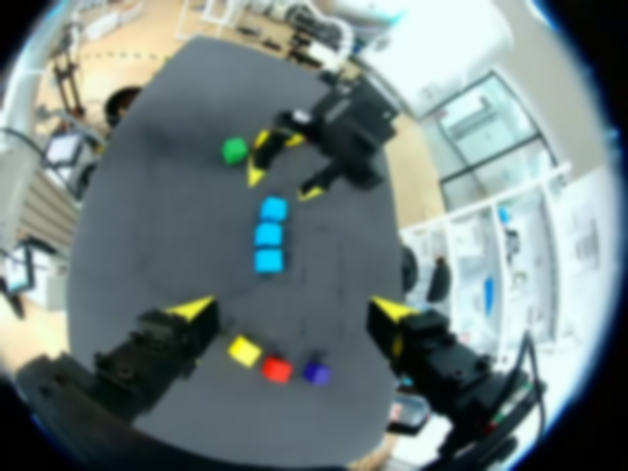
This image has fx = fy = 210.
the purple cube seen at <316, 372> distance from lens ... 272 mm.
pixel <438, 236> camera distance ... 1459 mm.
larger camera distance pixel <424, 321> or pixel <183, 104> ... Pixel <183, 104>.
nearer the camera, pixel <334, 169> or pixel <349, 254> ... Pixel <334, 169>.
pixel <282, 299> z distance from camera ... 312 mm.
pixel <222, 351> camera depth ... 243 mm.
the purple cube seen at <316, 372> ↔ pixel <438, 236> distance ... 1654 mm.
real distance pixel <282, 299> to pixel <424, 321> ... 266 mm.
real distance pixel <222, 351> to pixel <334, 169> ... 305 mm.
